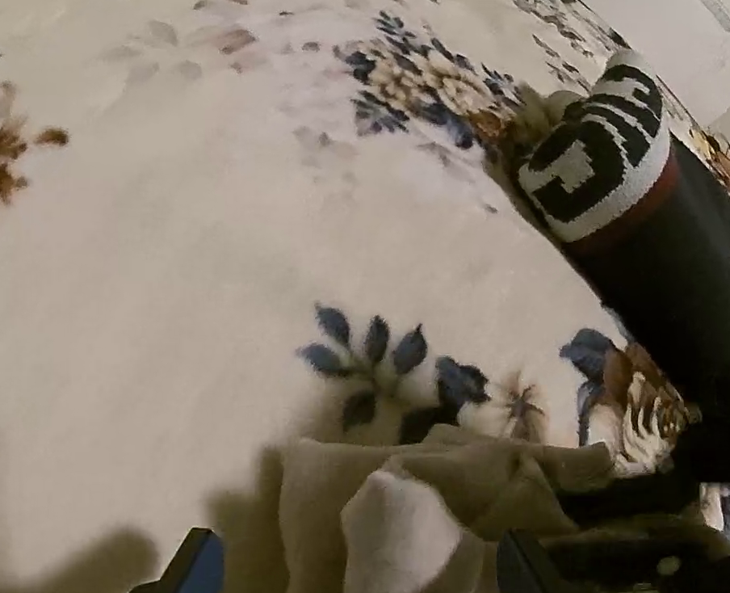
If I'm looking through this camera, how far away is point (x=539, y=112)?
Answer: Roughly 446 millimetres.
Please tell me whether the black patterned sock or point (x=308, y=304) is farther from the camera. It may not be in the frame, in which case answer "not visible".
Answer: The black patterned sock.
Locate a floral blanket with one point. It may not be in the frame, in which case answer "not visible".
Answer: (x=112, y=308)
